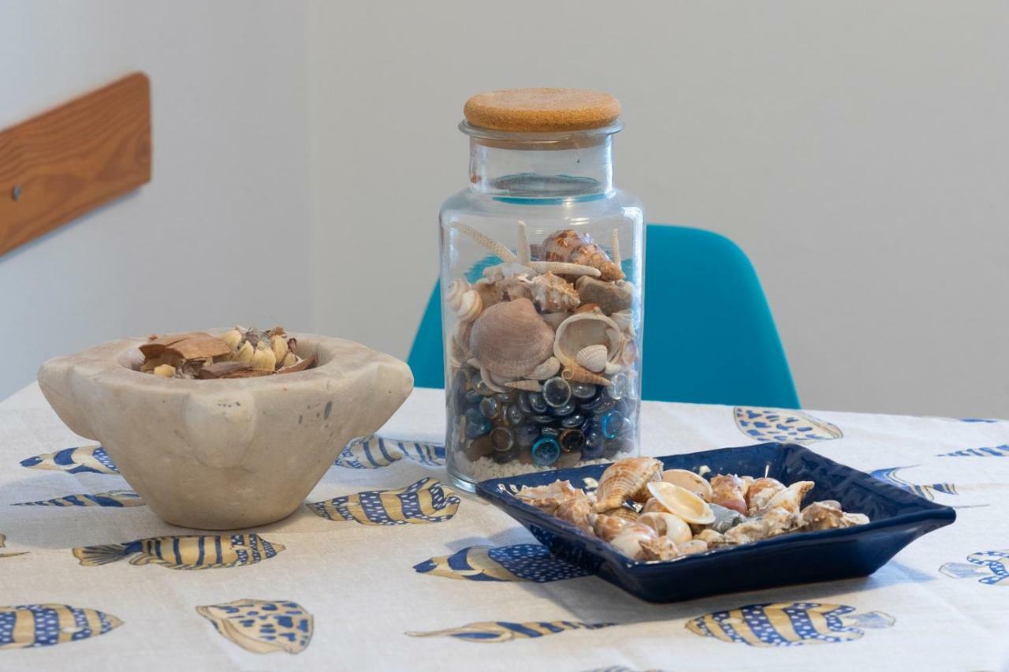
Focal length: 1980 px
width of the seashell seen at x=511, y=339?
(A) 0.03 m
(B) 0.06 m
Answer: (B)
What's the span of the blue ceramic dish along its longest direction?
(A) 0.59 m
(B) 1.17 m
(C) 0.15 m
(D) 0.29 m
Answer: (D)
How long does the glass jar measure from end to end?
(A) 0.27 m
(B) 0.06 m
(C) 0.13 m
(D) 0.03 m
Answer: (A)
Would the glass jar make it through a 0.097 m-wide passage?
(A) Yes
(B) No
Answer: (B)
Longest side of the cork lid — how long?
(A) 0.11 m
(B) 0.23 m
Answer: (A)
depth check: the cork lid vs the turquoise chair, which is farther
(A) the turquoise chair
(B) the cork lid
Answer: (A)
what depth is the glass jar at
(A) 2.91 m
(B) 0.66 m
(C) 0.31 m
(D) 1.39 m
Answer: (D)
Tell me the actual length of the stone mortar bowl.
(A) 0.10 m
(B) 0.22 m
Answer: (B)
